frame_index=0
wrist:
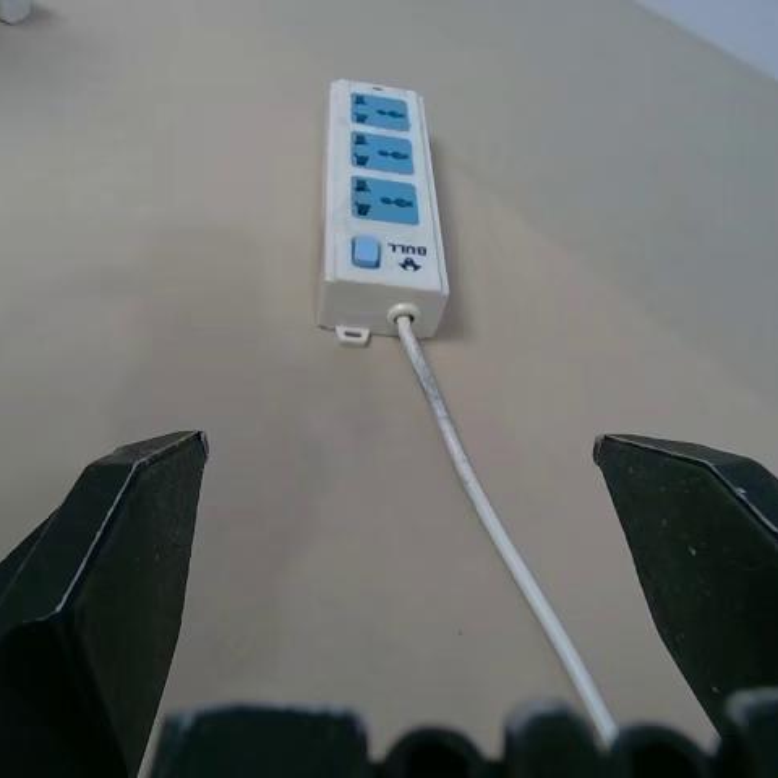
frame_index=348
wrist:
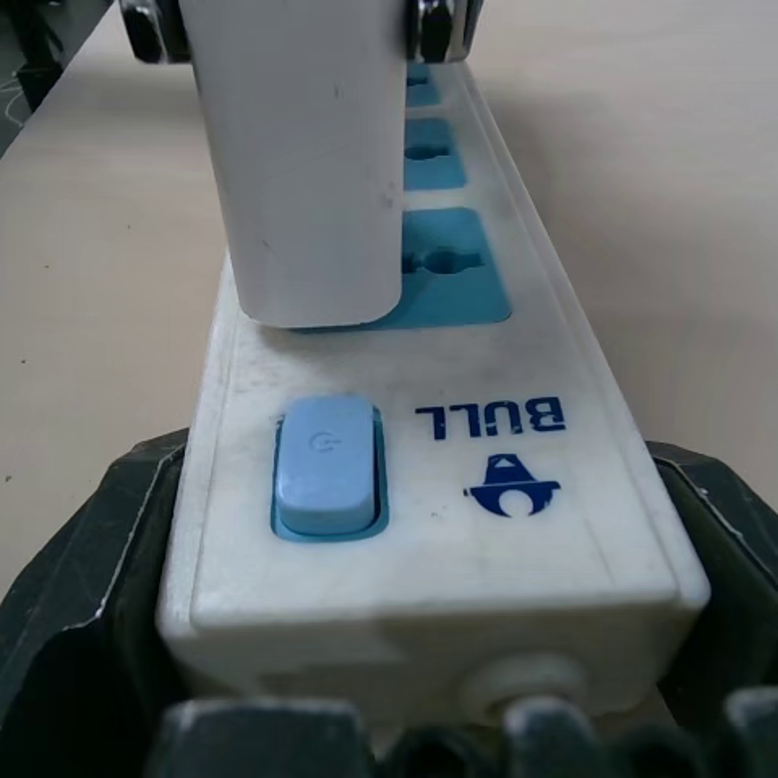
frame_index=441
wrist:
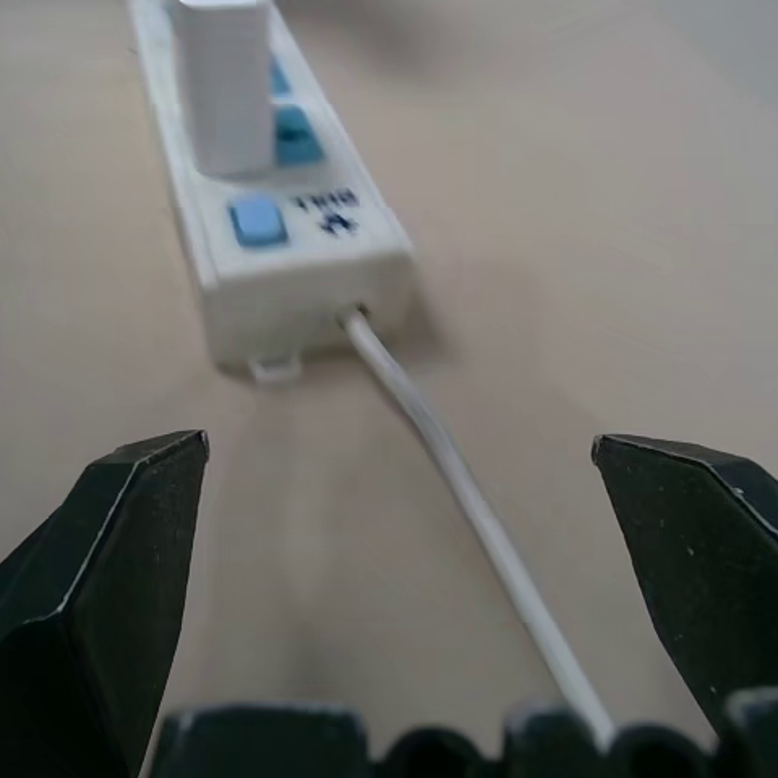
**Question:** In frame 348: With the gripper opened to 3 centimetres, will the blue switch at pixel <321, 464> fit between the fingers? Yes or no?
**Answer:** yes

